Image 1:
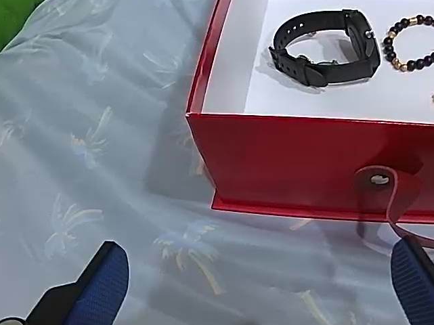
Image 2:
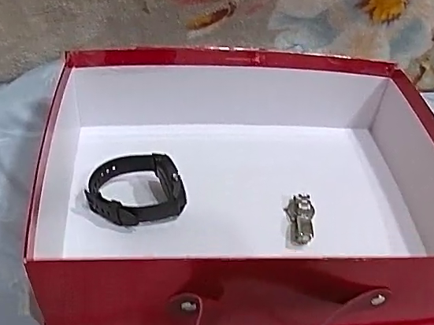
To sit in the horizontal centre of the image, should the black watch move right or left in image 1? left
